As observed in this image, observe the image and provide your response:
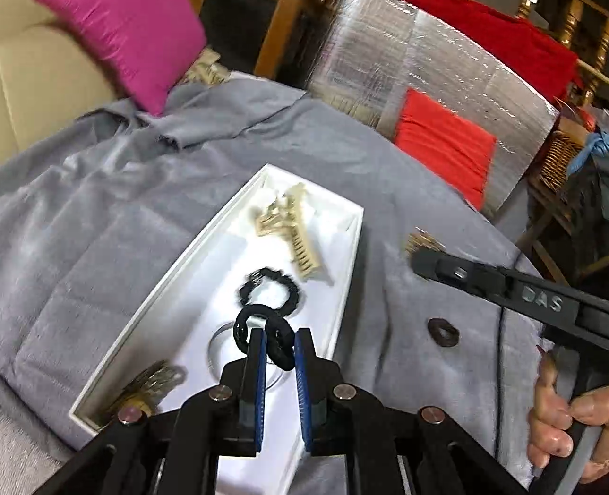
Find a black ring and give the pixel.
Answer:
(279,330)

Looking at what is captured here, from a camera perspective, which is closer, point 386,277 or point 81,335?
point 81,335

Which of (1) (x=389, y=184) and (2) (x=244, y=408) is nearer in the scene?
(2) (x=244, y=408)

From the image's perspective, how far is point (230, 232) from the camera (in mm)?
301

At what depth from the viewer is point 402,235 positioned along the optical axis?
471 mm

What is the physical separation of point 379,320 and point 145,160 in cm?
38.8

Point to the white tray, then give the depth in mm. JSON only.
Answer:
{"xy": [163, 311], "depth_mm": 207}

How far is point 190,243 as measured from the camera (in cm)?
28.5

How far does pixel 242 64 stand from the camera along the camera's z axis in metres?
0.837

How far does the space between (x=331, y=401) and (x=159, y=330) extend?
17.5cm

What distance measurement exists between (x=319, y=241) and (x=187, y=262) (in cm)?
17.1

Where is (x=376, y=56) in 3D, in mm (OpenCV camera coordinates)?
(290, -726, 905)

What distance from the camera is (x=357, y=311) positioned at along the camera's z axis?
287 mm

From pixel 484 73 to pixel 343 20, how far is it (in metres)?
0.574

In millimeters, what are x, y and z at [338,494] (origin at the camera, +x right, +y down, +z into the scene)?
(31, 181, 155)

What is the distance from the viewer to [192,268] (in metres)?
0.239

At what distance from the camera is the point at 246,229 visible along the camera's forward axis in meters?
0.313

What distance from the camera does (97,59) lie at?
0.334 m
